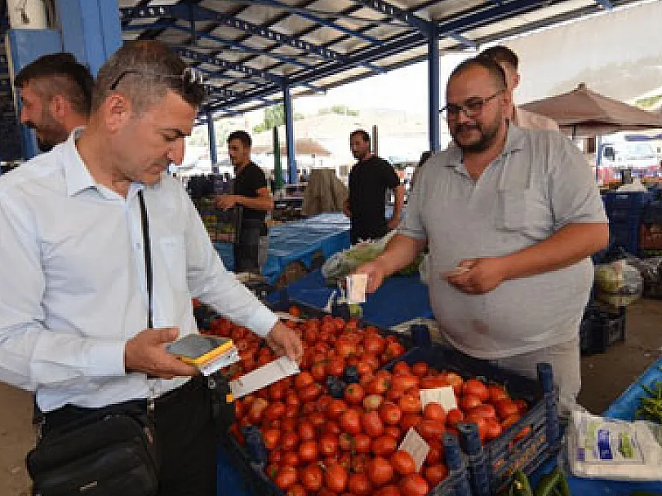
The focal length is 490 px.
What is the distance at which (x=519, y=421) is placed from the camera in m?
1.58

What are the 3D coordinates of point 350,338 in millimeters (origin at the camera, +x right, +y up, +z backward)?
(91, -431, -2348)

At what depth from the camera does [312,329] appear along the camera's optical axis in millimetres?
2497

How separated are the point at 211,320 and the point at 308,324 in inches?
26.1

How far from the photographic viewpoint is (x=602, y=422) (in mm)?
1783

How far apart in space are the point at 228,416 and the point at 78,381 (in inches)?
25.3

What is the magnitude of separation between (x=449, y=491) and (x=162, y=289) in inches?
39.9

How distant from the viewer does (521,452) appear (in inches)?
63.1

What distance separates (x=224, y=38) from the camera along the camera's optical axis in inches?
566

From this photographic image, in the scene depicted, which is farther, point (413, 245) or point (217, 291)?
point (413, 245)

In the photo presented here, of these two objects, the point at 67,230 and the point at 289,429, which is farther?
the point at 289,429

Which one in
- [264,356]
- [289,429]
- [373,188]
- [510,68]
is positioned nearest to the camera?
[289,429]

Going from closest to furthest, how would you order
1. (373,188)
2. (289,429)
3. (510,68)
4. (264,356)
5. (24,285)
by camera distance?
(24,285)
(289,429)
(264,356)
(510,68)
(373,188)

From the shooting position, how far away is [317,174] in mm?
9322

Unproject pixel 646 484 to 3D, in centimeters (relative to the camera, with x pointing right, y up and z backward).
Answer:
(98, -74, -158)

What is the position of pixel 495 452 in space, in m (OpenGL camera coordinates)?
(0.49, -0.61, -1.50)

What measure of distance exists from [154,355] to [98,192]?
1.63 feet

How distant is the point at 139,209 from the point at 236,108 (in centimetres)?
2502

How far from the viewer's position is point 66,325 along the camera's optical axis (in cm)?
132

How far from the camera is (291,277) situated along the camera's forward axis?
17.4 feet

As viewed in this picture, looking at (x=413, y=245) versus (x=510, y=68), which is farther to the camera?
(x=510, y=68)

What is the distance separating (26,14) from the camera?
311 cm

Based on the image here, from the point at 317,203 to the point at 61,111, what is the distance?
7500mm
